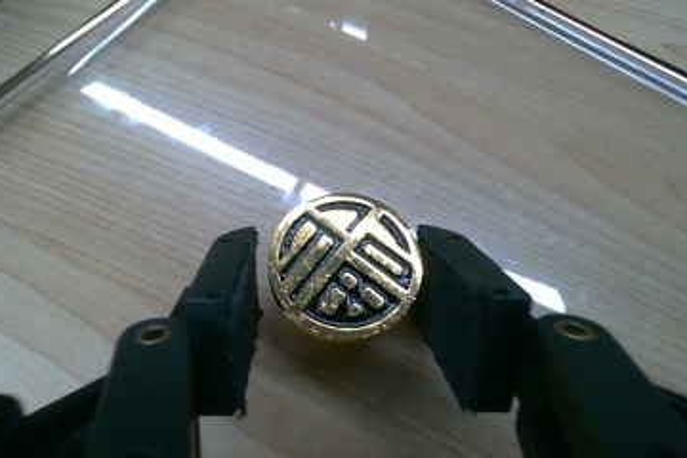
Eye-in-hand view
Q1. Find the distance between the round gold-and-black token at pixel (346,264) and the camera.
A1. 8.7 cm

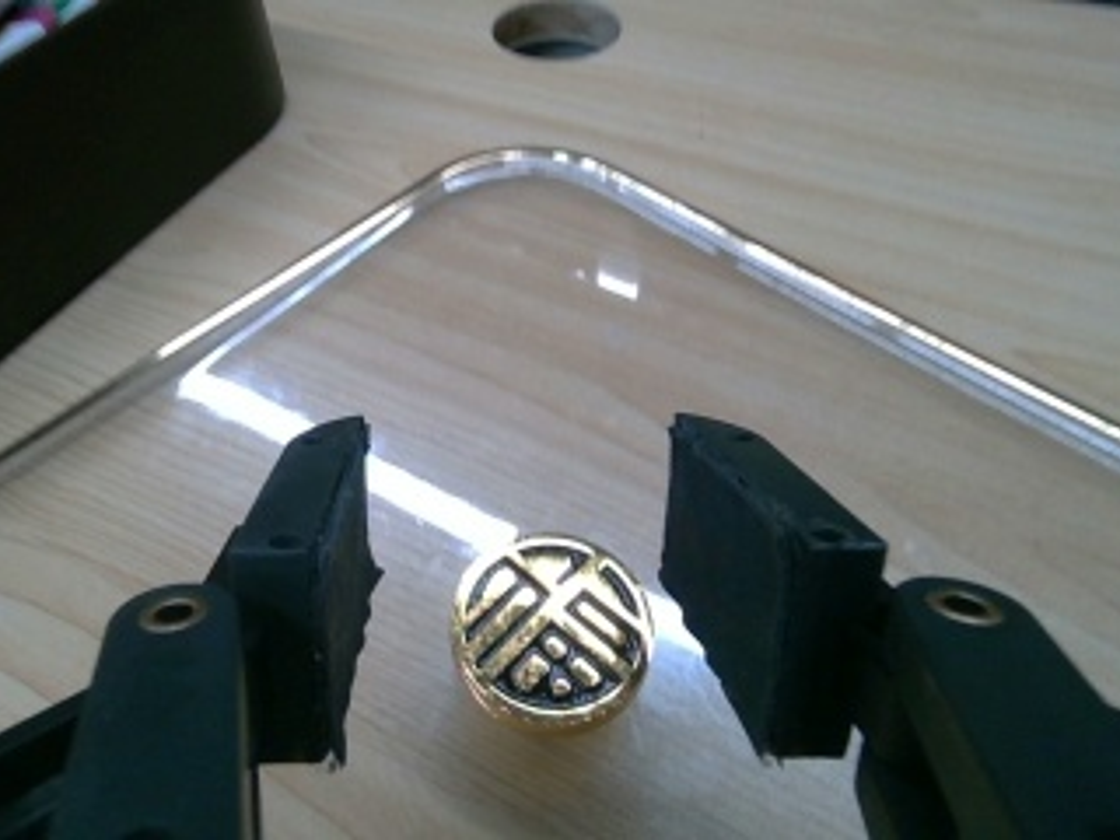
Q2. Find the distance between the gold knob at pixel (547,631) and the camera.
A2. 13.6 cm

